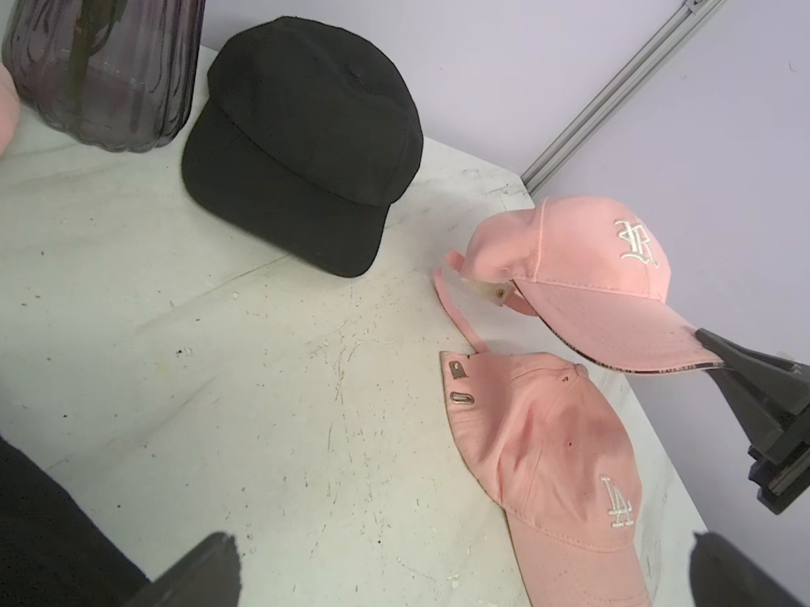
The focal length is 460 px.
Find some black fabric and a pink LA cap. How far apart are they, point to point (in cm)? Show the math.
Black fabric: at (301, 156), depth ≈ 39.7 cm
Pink LA cap: at (585, 263), depth ≈ 37.8 cm
Offset in the image plane ≈ 25.9 cm
Depth offset = 39.7 - 37.8 = 1.9 cm
Distance = √(offset in the image plane² + depth offset²) = √(25.9² + 1.9²) = 26.0 cm
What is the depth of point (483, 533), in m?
0.362
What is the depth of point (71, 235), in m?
0.277
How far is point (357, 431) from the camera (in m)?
0.336
